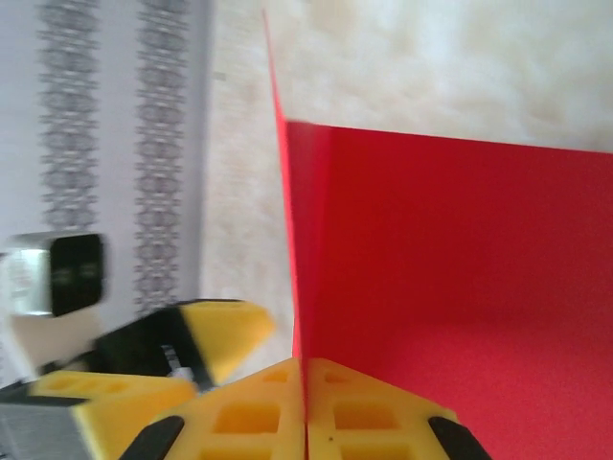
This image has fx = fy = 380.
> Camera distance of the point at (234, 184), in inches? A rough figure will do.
about 18 in
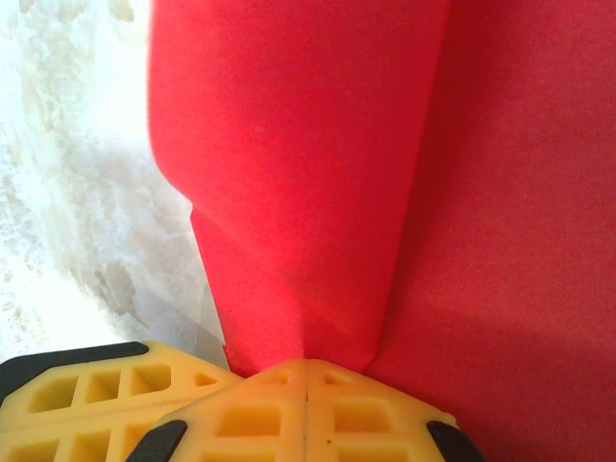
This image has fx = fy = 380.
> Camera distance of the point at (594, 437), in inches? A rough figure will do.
about 2 in
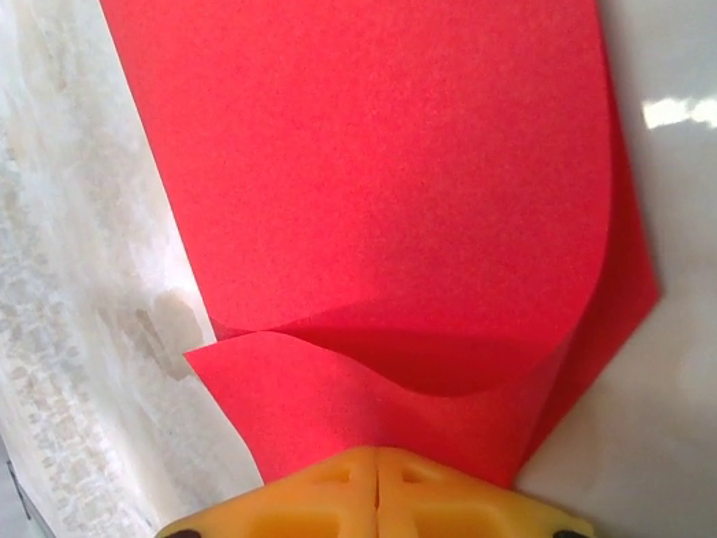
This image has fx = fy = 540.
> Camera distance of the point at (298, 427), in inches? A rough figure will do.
about 4 in
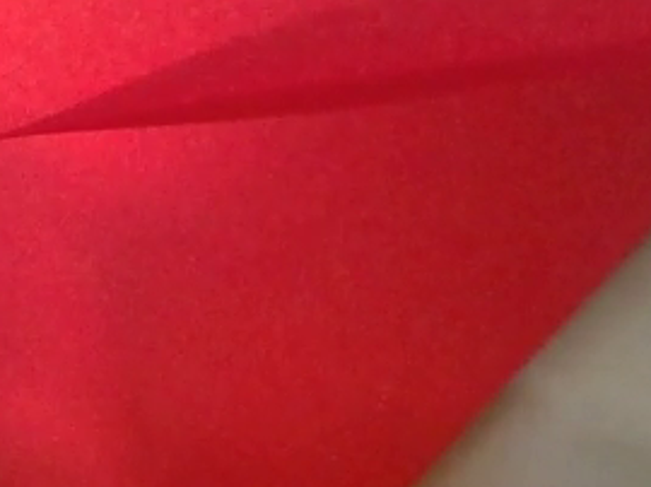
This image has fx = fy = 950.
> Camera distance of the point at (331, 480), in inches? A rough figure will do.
about 3 in
